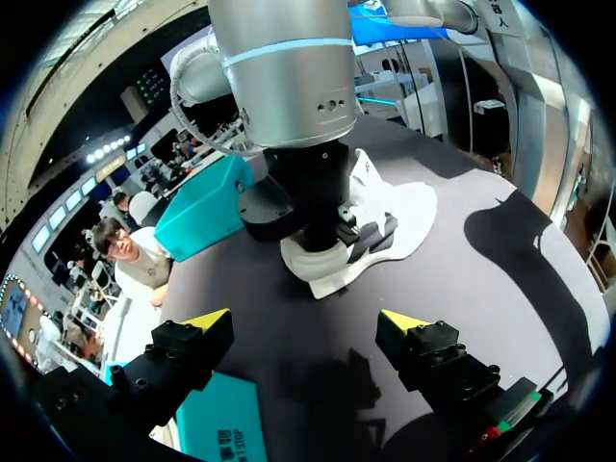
<question>Tell me the distance between the camera and the spot at pixel <254, 182>. Use inches.</question>
<answer>Approx. 30.5 in.</answer>
<question>Tell me the distance between the camera and the spot at pixel <244, 217>. Use inches.</question>
<answer>Approx. 7.2 in.</answer>
<question>Tell me the distance between the camera and the spot at pixel <464, 187>. Use inches.</question>
<answer>Approx. 13.4 in.</answer>
<question>Tell me the distance between the camera and the spot at pixel <276, 133>. Use inches.</question>
<answer>Approx. 5.0 in.</answer>
<question>Tell me the distance between the camera and the spot at pixel <252, 231>. Use inches.</question>
<answer>Approx. 7.3 in.</answer>
<question>Tell me the distance between the camera and the spot at pixel <289, 210>. Use inches.</question>
<answer>Approx. 7.0 in.</answer>
